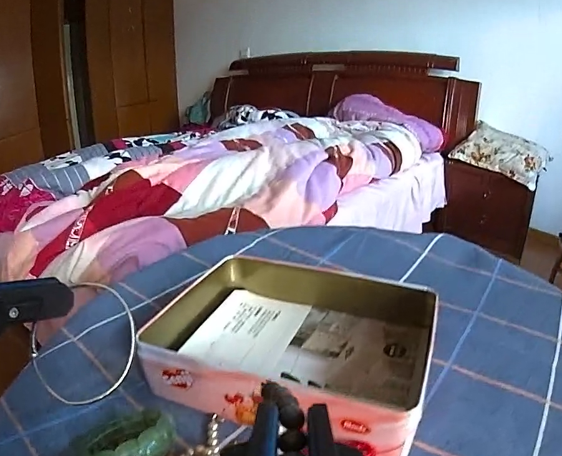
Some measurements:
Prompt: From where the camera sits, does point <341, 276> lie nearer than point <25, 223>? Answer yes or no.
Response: Yes

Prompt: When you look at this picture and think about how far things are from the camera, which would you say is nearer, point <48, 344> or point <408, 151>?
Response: Point <48, 344>

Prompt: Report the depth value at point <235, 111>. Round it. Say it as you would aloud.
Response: Two hundred forty-nine centimetres

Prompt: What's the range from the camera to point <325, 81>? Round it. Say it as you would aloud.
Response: Two hundred forty-six centimetres

